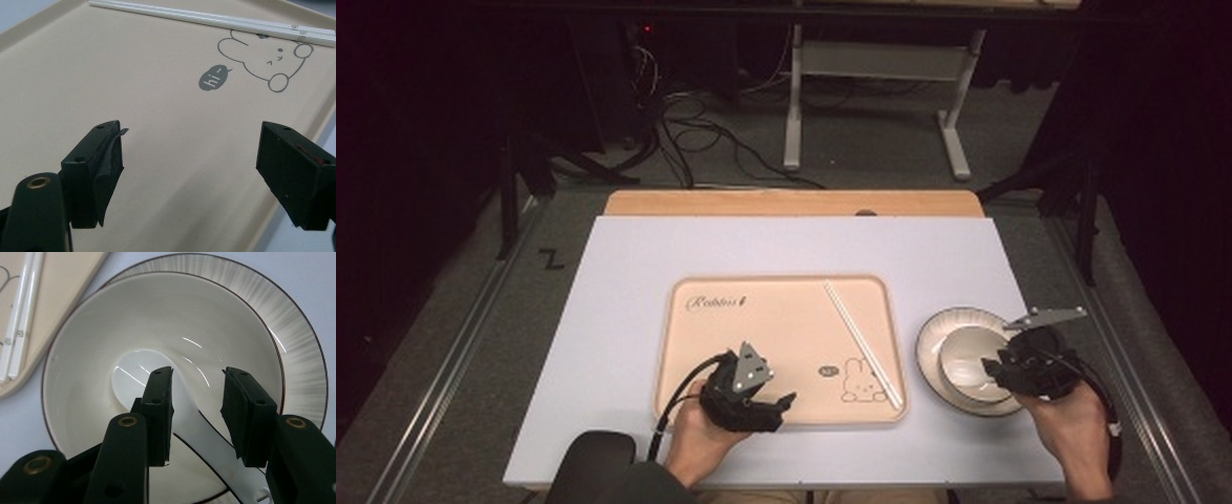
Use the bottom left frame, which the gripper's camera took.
**distance from camera to the bowl at column 86, row 341 in meters? Digits only.**
0.126

**how far is the bowl at column 86, row 341 from the spot at pixel column 306, row 399 in real life
Answer in meters. Digits only.**
0.153

**Need to know how much deeper the spot at pixel column 170, row 338 is than the spot at pixel column 123, row 303. Answer in meters. Digits only.**
0.028

**Who's farther from the camera here, the spot at pixel column 131, row 368 or the spot at pixel column 323, row 274?**
spot at pixel column 323, row 274

**dist the spot at pixel column 131, row 368 to the spot at pixel column 123, row 303 in meters? Digits only.**
0.045

**Estimate depth: the spot at pixel column 306, row 399. Answer in meters. Digits only.**
0.161

**Checking: how far is the spot at pixel column 333, row 351 from my camera right now in meters? Digits only.**
0.199

**At what distance from the camera does the spot at pixel column 128, row 372 appear in meters? Digits only.**
0.154

